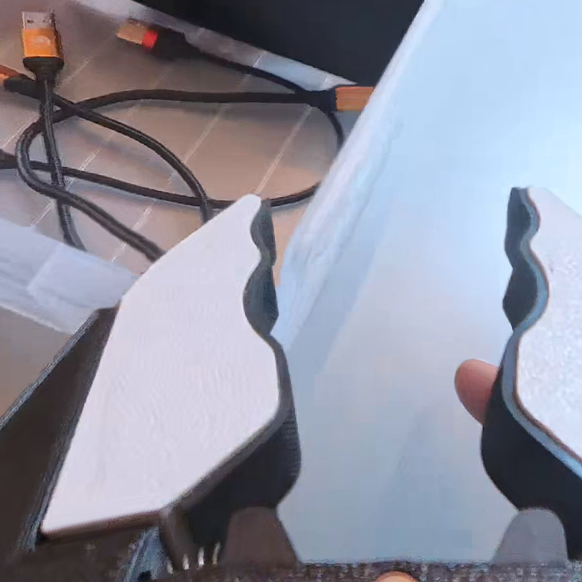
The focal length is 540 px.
(1) Estimate depth: point column 378, row 324.
Solution: 20.3 cm
(2) Guess how far point column 344, row 319 is from the lens.
Solution: 20.5 cm
(3) I'm trying to tell which is farther from the camera, point column 338, row 508 or point column 530, row 566.
Solution: point column 338, row 508
(4) Depth reading at point column 90, row 305?
Solution: 15.8 cm
(5) What depth would a depth sensor at the camera report for point column 333, row 198?
Solution: 13.4 cm
(6) What's the range from the camera to point column 423, row 139?
Solution: 23.7 cm
(7) how far point column 530, row 566 from point column 344, row 319
Solution: 15.4 cm
